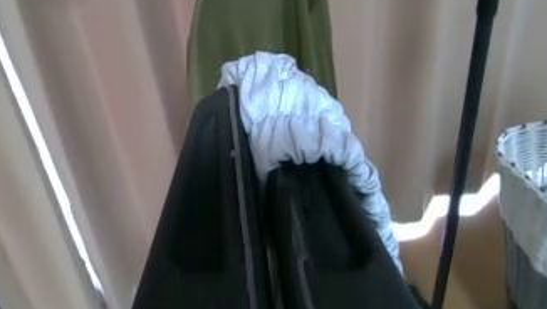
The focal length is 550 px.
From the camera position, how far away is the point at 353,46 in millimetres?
988

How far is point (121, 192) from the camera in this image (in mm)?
957

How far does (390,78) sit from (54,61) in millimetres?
636

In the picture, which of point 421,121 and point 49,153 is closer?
point 49,153

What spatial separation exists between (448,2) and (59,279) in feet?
2.906

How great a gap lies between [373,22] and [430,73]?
211 millimetres

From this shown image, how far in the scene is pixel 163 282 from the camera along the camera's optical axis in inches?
3.21

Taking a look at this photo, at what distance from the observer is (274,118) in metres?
0.112

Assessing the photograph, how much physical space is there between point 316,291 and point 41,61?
2.382 feet

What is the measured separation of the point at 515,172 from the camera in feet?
3.008

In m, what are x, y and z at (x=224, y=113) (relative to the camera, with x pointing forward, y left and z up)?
(0.117, 0.011, 0.009)

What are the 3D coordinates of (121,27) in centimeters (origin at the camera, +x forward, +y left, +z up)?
(76.0, 21.8, 18.3)

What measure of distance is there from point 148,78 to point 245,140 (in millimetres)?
741

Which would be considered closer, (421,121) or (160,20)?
(160,20)

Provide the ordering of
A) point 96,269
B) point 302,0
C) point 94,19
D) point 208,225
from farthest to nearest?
1. point 96,269
2. point 94,19
3. point 302,0
4. point 208,225

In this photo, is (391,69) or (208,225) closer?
(208,225)

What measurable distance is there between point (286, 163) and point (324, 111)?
0.016m

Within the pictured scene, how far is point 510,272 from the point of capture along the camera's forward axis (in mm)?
1044

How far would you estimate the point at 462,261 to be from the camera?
129.4cm

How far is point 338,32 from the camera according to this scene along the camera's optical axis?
0.957 metres

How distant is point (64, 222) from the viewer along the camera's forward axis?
89.7 cm

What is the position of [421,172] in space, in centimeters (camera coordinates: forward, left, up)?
(130.8, -33.5, -3.7)

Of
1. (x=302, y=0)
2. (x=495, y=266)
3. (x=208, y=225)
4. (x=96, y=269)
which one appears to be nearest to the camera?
(x=208, y=225)
